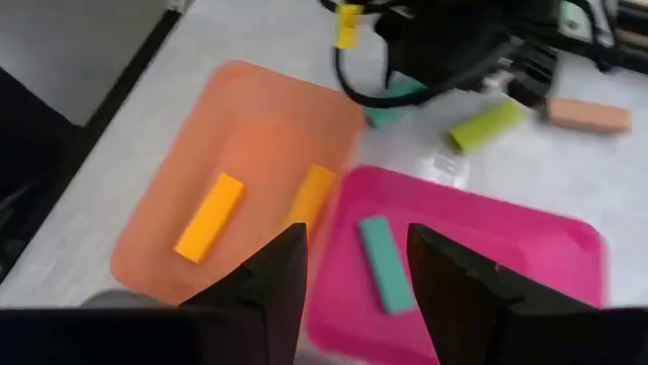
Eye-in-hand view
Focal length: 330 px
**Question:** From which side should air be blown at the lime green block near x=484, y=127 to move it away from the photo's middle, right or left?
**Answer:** left

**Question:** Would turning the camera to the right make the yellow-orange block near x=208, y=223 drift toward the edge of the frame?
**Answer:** yes

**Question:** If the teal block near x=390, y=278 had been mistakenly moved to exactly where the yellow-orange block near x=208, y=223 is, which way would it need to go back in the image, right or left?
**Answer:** right

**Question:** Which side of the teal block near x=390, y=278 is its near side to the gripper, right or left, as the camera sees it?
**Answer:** left

